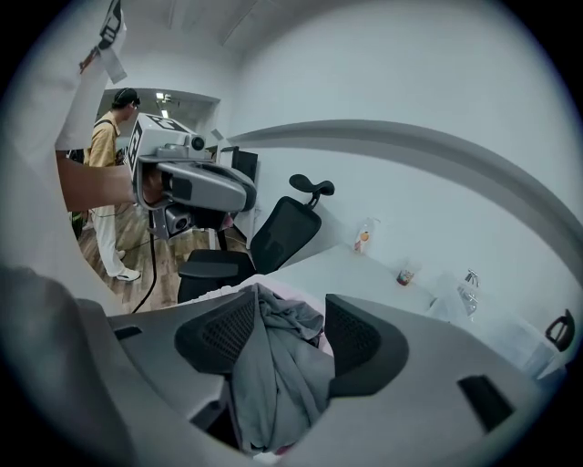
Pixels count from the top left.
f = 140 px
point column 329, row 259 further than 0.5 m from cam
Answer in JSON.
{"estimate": true}
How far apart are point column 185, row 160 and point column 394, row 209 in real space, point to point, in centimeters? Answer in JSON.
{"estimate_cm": 86.9}
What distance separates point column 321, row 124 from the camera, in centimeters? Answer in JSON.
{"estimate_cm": 77.4}
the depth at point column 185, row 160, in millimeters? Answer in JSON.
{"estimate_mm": 130}
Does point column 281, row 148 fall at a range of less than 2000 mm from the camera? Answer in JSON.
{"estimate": true}
